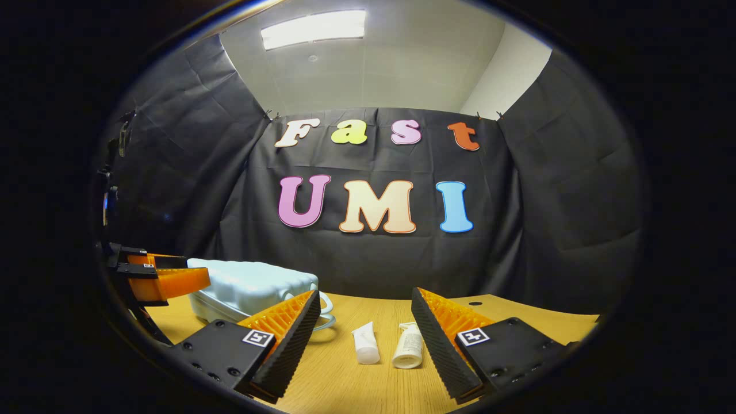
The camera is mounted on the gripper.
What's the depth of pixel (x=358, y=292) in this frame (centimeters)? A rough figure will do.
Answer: Close to 74 cm.
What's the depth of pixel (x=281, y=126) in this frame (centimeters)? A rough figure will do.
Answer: Close to 117 cm.
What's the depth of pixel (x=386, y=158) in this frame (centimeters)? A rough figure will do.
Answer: Close to 101 cm.
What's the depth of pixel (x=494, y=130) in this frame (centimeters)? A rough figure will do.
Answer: Close to 101 cm.
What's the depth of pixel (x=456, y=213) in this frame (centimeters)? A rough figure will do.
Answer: Close to 83 cm.
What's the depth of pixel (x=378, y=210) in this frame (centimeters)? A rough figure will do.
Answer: Close to 88 cm.
